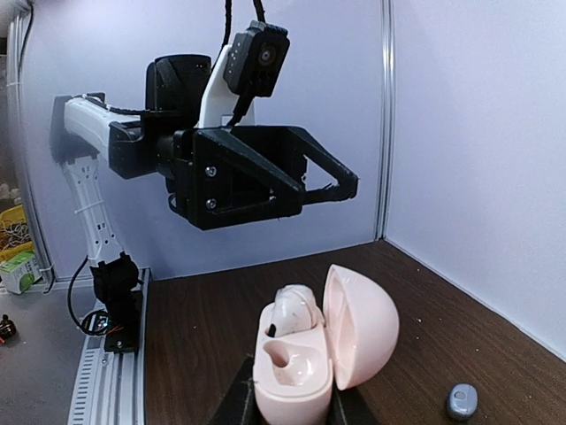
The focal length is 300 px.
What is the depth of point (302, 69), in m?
0.726
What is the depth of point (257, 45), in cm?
17.9
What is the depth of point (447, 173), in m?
0.676
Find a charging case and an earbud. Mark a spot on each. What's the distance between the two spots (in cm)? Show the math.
Charging case: at (297, 367), depth ≈ 7.3 cm
Earbud: at (295, 310), depth ≈ 8.5 cm
Gap across the image ≈ 1.2 cm
Depth gap = 8.5 − 7.3 = 1.2 cm
Total distance = √(gap across the image² + depth gap²) = √(1.2² + 1.2²) = 1.7 cm
